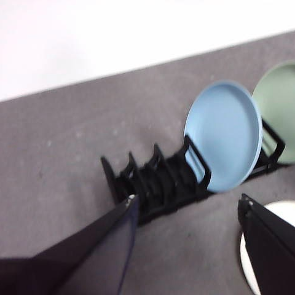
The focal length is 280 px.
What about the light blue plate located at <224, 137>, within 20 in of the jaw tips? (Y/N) Y
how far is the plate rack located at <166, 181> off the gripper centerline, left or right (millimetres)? 44 mm to the left
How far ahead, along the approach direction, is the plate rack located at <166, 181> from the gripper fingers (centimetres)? about 37.9 cm
